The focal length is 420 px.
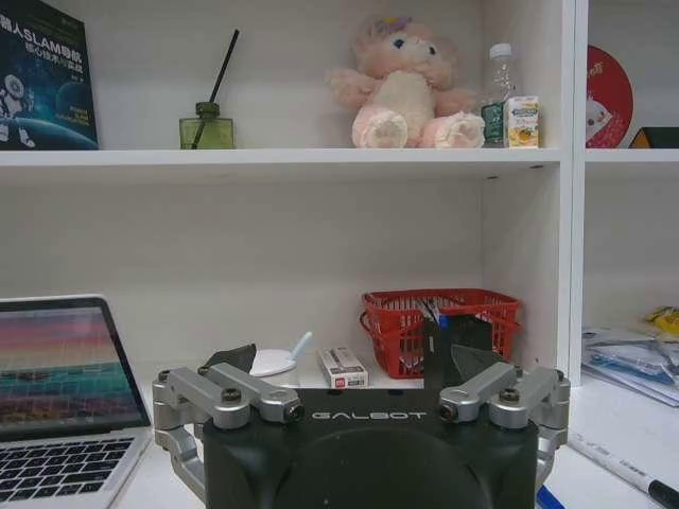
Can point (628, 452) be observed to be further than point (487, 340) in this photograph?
No

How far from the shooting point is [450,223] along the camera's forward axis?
81.0 centimetres

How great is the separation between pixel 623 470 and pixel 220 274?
637 millimetres

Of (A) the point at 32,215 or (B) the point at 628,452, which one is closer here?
(B) the point at 628,452

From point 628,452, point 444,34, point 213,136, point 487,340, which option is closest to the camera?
point 628,452

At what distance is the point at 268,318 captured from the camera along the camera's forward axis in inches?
30.78

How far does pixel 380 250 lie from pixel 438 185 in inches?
6.71

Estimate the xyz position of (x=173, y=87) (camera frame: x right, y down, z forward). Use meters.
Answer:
(-0.285, -0.302, 0.730)

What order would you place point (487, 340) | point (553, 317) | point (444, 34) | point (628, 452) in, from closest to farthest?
point (628, 452)
point (487, 340)
point (553, 317)
point (444, 34)

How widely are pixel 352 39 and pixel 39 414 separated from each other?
29.35 inches

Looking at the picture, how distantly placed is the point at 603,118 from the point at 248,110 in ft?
2.11

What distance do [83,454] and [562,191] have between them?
673 millimetres

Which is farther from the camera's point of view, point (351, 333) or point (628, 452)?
point (351, 333)

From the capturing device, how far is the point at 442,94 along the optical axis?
27.47 inches

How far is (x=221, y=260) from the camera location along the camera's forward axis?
0.77 m

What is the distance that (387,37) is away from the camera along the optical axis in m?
0.69

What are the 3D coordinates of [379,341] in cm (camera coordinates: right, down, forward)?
(7.2, 13.6, 67.0)

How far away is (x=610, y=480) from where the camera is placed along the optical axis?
0.39 m

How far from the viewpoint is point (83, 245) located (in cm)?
73.7

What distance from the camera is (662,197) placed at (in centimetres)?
85.2

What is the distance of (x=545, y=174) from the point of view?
0.61 metres

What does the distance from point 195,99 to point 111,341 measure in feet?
1.56

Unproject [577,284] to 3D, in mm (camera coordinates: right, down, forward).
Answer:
(349, 38, 591)
